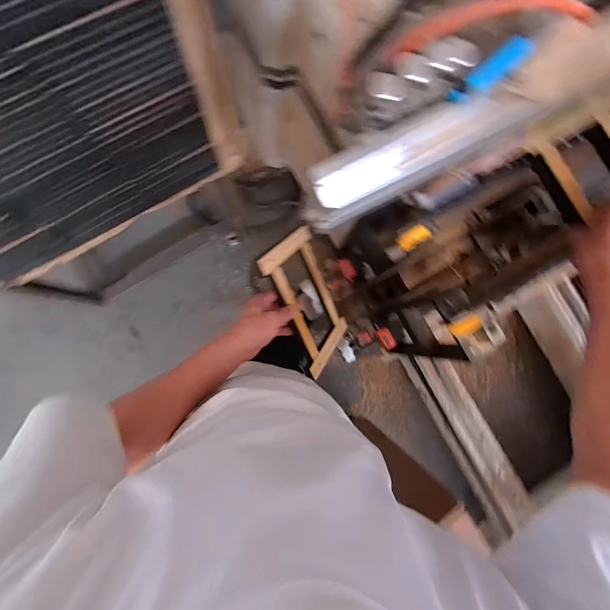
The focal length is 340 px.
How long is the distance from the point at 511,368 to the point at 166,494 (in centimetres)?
173.6

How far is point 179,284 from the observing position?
4.792 ft

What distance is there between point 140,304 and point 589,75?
146.9 centimetres

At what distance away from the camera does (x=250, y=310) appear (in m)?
0.52

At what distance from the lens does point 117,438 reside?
12.88 inches

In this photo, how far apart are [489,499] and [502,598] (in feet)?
4.35

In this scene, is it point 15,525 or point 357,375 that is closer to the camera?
point 15,525

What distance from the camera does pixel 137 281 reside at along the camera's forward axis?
4.661 feet

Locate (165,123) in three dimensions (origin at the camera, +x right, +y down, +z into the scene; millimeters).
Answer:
(-233, -304, 567)

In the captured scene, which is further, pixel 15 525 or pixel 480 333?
pixel 480 333

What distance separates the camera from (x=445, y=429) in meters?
1.32

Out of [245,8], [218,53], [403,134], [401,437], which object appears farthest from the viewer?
[401,437]

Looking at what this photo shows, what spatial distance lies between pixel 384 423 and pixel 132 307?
117.7 cm

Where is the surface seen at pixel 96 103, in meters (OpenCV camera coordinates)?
(-0.286, -0.276, 0.465)

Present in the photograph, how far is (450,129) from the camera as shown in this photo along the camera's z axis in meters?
0.27

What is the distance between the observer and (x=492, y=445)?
1.21 m

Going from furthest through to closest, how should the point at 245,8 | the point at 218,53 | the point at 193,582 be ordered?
the point at 218,53 > the point at 245,8 > the point at 193,582

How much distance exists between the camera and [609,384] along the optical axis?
14.47 inches

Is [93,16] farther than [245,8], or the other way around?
[245,8]

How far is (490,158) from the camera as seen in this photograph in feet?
1.32

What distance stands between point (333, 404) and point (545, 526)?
279 mm

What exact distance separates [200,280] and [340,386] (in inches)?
29.91

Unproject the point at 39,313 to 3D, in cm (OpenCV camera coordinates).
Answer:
(-117.6, 3.9, 152.4)
